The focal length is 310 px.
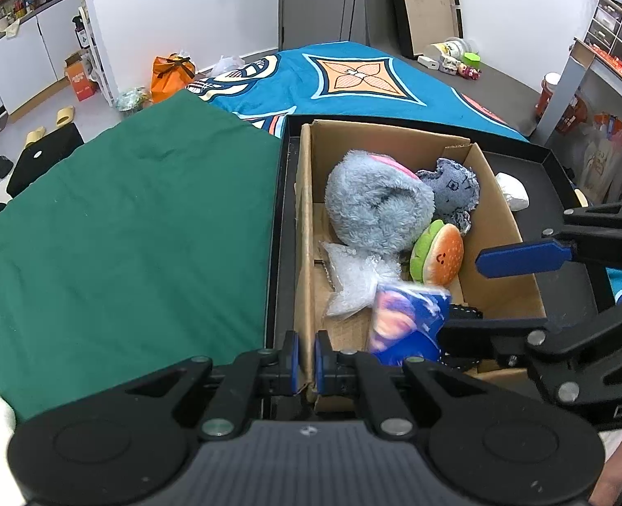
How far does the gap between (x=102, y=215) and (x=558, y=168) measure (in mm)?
636

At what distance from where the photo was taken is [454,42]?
2.115ft

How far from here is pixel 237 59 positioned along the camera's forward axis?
3.874 feet

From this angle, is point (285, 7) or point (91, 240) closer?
point (91, 240)

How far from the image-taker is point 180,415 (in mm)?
63

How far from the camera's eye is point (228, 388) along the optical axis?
0.241ft

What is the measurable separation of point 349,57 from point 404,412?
642 mm

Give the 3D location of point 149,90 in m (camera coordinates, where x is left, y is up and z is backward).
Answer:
(0.699, 0.716, -1.060)

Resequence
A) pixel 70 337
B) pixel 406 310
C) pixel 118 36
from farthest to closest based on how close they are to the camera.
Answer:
pixel 118 36, pixel 70 337, pixel 406 310

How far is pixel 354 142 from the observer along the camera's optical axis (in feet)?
0.789

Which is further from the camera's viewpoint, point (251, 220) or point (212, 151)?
point (212, 151)

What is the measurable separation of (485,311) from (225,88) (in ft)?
1.611

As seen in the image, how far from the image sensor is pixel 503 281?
19.2cm

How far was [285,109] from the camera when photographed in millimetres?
419

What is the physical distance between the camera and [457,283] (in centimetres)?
25.0

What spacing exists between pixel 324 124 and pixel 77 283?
29.5cm

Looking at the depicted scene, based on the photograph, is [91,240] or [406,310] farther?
[91,240]

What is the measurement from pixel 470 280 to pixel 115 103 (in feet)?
4.591

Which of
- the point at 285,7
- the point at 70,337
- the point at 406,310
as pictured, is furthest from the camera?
the point at 285,7

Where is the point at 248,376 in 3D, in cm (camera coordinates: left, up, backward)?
(1.8, -3.6, -8.2)

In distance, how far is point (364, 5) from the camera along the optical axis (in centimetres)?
55.8

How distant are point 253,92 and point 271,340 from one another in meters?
0.394

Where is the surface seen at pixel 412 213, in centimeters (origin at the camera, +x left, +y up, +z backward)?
(-7.6, 3.0, -22.0)
